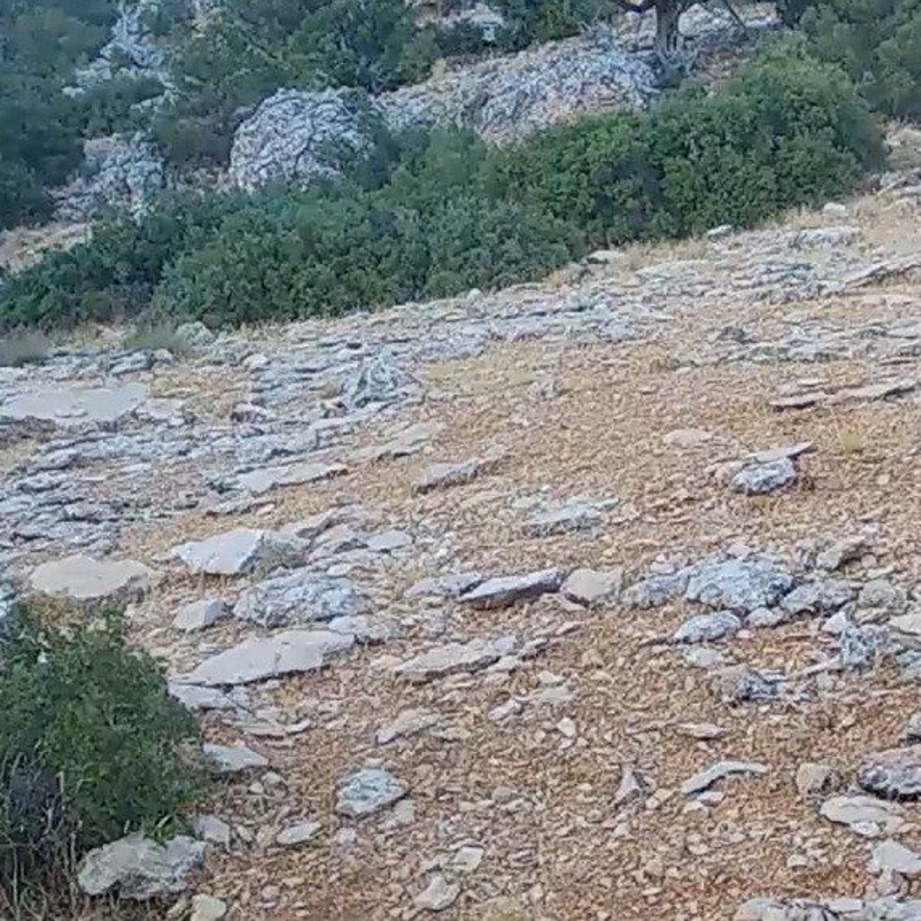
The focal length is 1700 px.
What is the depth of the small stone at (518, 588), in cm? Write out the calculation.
Endpoints: (459, 598), (562, 582)
True size ≈ 37.0 cm
Apparent size = √((562 − 459)² + (598 − 582)²) = 104 px
Distance = focal length × true size / apparent size = 1700 × 37.0 / 104 = 604.8 cm
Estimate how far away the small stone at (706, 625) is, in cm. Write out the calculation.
Endpoints: (671, 634), (741, 622)
True size ≈ 22.9 cm
Apparent size = √((741 − 671)² + (634 − 622)²) = 71 px
Distance = focal length × true size / apparent size = 1700 × 22.9 / 71 = 548.3 cm
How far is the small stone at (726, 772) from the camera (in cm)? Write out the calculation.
Endpoints: (678, 791), (764, 764)
True size ≈ 23.7 cm
Apparent size = √((764 − 678)² + (791 − 764)²) = 90 px
Distance = focal length × true size / apparent size = 1700 × 23.7 / 90 = 447.7 cm
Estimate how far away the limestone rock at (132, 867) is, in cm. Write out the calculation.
Endpoints: (78, 864), (200, 869)
True size ≈ 31.3 cm
Apparent size = √((200 − 78)² + (869 − 864)²) = 122 px
Distance = focal length × true size / apparent size = 1700 × 31.3 / 122 = 436.1 cm
